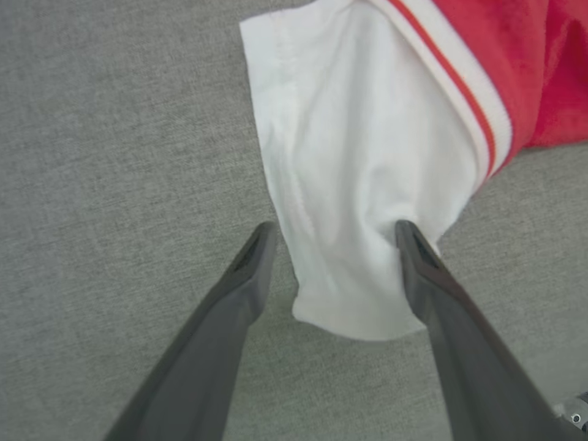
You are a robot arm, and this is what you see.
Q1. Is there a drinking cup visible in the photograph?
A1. No, there is not.

Q2. From this vantage point, how far off is the white sleeve @ x=362, y=153?
A2. It's roughly 10 cm from the lens.

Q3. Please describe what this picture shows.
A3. A pair of grey gripper fingers is positioned over a piece of white and red fabric, which appears to be part of a garment, lying on a grey textile surface.

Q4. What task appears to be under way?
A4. Handling a garment, possibly to fold it.

Q5. camera distance: the spot at x=105, y=348 less than the spot at x=207, y=350? Answer yes or no.
A5. no

